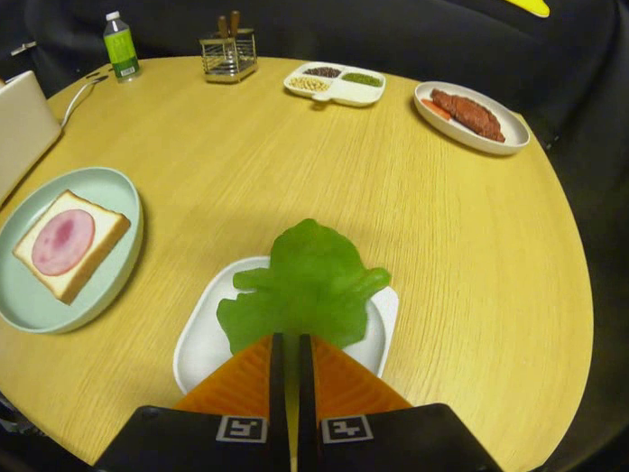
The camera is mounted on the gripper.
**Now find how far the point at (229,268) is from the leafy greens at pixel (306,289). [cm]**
7.4cm

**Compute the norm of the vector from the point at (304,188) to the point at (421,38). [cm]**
49.3cm

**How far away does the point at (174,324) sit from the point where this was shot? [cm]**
20.2cm

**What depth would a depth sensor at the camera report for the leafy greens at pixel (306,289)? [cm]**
18.1cm

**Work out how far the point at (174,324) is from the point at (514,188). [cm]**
41.9cm

